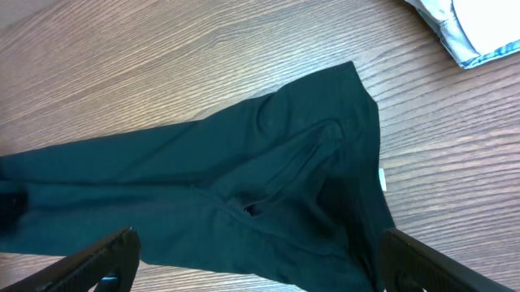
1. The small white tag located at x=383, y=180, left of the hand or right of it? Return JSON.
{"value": "right"}
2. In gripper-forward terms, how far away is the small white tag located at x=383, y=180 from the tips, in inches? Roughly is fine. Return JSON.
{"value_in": 7}
